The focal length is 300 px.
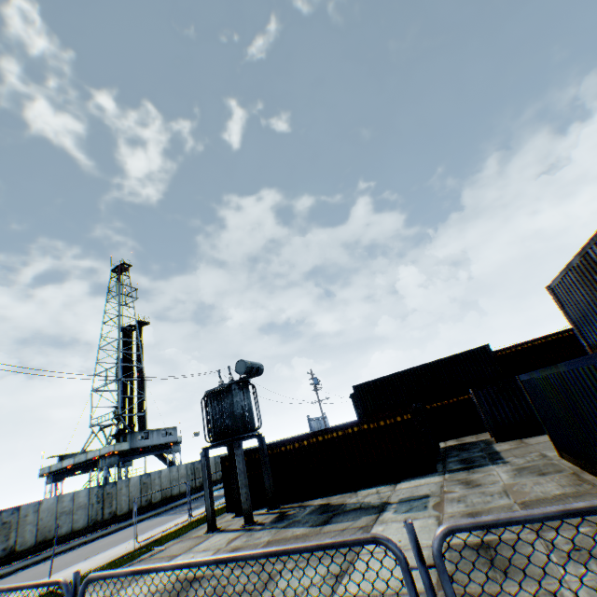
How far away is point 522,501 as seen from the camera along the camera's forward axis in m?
7.98

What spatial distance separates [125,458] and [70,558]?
58.0 ft

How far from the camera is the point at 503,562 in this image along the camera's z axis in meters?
5.54

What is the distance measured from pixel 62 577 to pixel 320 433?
14.4 metres

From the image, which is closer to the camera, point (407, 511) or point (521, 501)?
point (521, 501)

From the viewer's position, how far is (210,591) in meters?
7.62

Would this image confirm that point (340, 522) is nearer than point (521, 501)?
No

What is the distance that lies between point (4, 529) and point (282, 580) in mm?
25530

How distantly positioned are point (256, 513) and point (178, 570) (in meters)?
6.03

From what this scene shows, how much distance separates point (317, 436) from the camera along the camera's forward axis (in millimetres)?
16656

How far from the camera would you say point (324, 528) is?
10141 millimetres

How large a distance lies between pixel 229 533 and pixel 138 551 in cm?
501

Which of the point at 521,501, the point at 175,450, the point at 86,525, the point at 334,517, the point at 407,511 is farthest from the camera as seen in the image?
the point at 175,450

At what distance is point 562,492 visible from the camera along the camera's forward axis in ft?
25.9

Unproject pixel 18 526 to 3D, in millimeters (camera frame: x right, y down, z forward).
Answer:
(-19823, 16129, 21109)

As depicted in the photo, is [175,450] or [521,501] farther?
[175,450]

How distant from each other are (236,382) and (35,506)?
2040 centimetres

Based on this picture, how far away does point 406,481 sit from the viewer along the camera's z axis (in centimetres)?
1348

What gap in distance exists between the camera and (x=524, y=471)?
1041cm

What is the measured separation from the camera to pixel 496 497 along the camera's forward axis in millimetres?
8727

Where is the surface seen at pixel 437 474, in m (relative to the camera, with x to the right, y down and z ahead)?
(6.20, 7.82, 13.28)

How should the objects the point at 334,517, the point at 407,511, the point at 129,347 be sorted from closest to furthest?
the point at 407,511, the point at 334,517, the point at 129,347

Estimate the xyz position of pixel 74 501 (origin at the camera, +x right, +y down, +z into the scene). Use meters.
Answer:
(-18.40, 16.64, 24.48)
